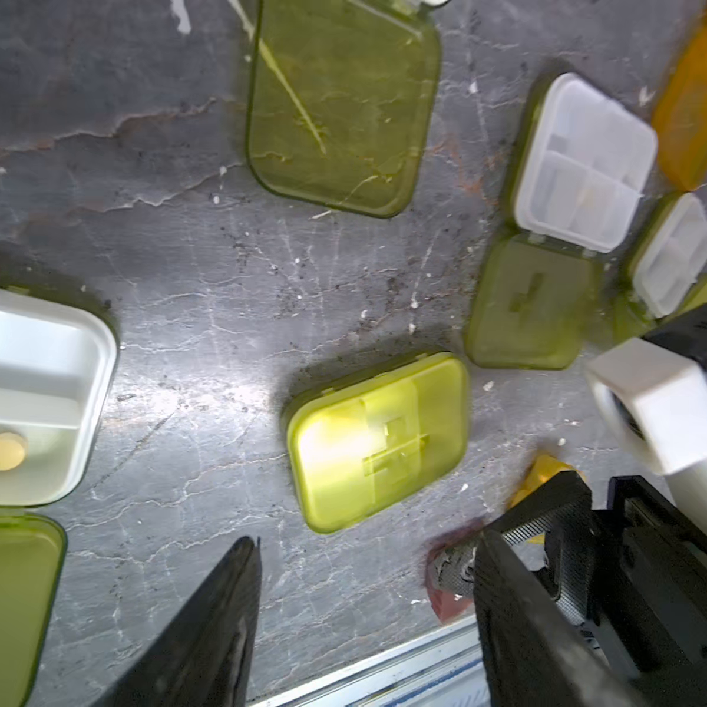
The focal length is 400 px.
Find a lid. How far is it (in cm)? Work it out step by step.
Position in the image: (346, 62)
Opposite edges: (251, 88), (430, 115)
Size in pixels = sqrt((430 - 251)^2 + (115 - 88)^2) = 181 px
Actual size ≈ 7.1 cm
Distance from the camera = focal length * actual size / size in pixels = 400 * 7.1 / 181 = 15.7 cm
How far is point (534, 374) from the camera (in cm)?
26.8
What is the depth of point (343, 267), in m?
0.17
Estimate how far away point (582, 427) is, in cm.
31.9
